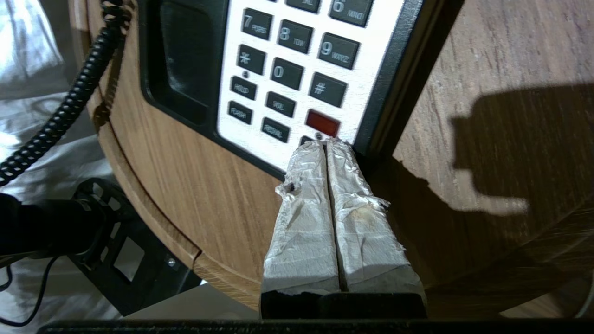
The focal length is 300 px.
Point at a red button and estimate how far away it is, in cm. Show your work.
Location: (320, 122)
Opposite edges: (307, 116), (337, 130)
Span in pixels = √((337 - 307)² + (130 - 116)²) = 33 px
True span ≈ 1.4 cm
Depth = focal length · true span / span in pixels = 300 · 1.4 / 33 = 12.7 cm
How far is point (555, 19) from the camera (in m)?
0.105
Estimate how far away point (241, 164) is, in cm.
19.8
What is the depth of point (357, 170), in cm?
10.1
